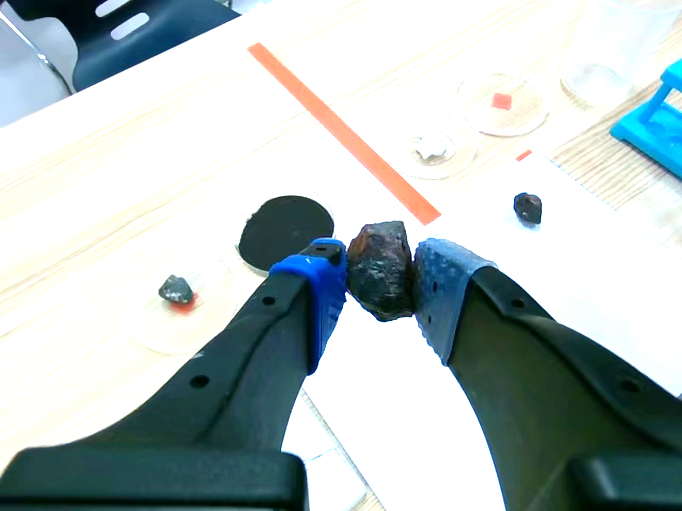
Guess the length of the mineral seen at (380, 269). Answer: 3.4 centimetres
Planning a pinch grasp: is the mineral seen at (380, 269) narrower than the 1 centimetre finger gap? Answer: no
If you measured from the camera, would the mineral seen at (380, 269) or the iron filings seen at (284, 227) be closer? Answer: the mineral
